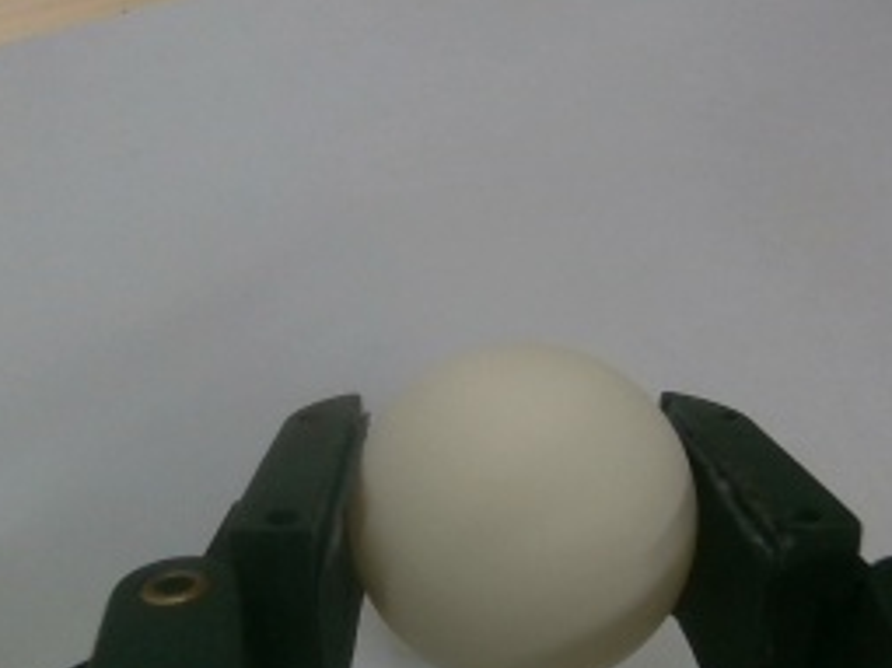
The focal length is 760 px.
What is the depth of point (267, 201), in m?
0.258
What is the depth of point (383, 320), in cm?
23.6
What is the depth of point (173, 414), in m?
0.209
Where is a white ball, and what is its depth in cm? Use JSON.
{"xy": [522, 526], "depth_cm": 6.9}
